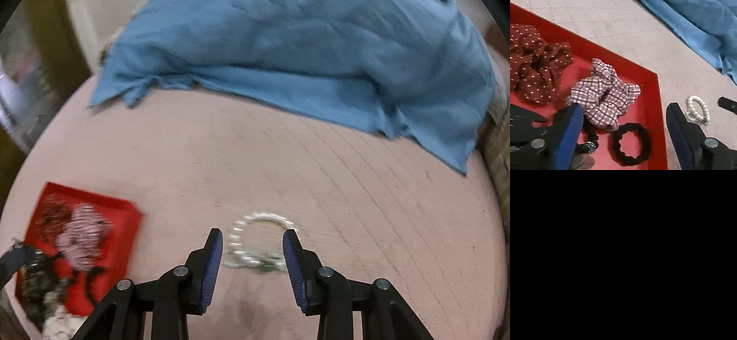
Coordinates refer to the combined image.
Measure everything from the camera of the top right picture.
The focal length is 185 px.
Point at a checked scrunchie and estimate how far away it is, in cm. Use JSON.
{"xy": [605, 97], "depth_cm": 21.5}
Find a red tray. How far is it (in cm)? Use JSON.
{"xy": [658, 97], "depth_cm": 25.4}
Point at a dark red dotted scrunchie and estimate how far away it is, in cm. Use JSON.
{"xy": [524, 64], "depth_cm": 15.7}
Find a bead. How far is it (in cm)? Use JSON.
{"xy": [589, 146], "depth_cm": 16.2}
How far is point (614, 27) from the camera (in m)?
0.350
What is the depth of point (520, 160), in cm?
6.0
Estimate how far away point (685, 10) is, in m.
0.514
